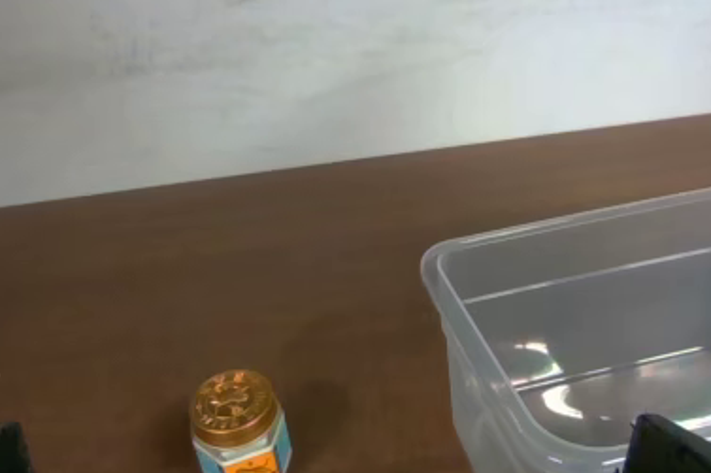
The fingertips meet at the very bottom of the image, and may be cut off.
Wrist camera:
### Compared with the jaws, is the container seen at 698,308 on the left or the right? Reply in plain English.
With respect to the fingers, the container seen at 698,308 is located on the right.

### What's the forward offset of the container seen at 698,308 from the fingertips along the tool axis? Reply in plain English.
The remaining forward travel before the fingers are even with the container seen at 698,308 is 203 mm.

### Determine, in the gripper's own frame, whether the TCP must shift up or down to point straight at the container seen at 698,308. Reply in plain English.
In gripper coordinates, pointing straight at the container seen at 698,308 requires the gripper to move down.

